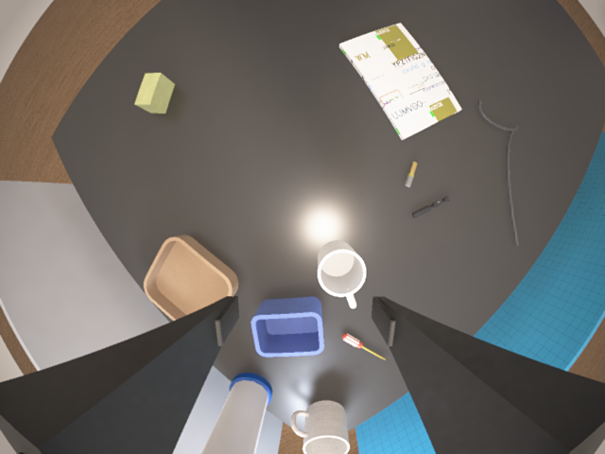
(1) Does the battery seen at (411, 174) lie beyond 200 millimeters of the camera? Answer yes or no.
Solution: yes
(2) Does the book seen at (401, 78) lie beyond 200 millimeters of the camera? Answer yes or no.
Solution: yes
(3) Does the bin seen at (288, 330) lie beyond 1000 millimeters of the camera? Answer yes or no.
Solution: no
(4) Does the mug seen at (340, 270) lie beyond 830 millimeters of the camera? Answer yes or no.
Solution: no
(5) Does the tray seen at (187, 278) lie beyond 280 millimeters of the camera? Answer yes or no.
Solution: yes
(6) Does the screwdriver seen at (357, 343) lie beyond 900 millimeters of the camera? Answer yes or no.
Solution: no
